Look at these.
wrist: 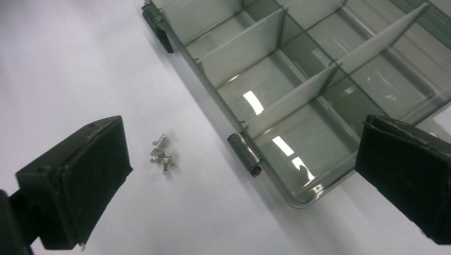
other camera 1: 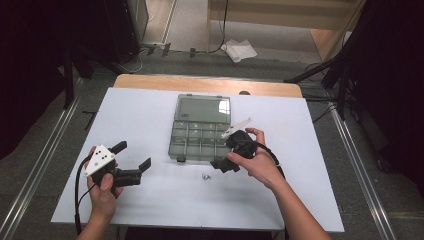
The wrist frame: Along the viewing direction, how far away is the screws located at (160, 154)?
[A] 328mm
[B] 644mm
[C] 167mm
[C]
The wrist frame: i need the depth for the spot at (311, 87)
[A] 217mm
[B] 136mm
[B]
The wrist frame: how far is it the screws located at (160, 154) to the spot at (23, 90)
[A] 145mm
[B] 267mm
[A]
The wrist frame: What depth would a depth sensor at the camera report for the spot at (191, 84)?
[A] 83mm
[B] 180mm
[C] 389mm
[B]
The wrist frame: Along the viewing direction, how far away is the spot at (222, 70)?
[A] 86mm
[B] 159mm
[B]
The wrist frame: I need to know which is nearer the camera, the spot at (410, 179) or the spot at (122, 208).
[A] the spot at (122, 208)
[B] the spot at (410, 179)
[B]
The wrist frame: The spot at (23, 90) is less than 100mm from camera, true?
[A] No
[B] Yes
[A]
